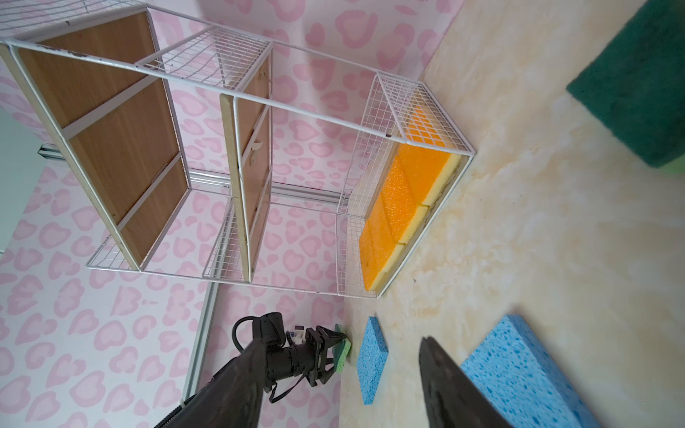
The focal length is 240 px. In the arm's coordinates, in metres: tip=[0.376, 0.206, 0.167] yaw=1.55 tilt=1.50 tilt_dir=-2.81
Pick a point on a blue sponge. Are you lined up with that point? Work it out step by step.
Blue sponge: at (372, 357)
Spot straight below the gripper: (642, 369)
Error right in the picture: about -0.344 m
Error up in the picture: about 0.085 m
Picture right, in the arm's axes = (cos(yaw), sin(yaw)) = (cos(1.55), sin(1.55)) = (0.021, 1.000)
Picture up, in the arm's axes = (-sin(yaw), cos(yaw)) = (-1.000, 0.021)
Move = error right * picture right + error up * picture up = -0.344 * (0.021, 1.000) + 0.085 * (-1.000, 0.021) = (-0.092, -0.342) m
Goal = tip + move = (0.376, 0.206) + (-0.092, -0.342) = (0.284, -0.136) m
Distance to move = sqrt((-0.092)^2 + (-0.342)^2) = 0.354 m
Lined up (within 0.02 m)? 0.354 >= 0.02, so no
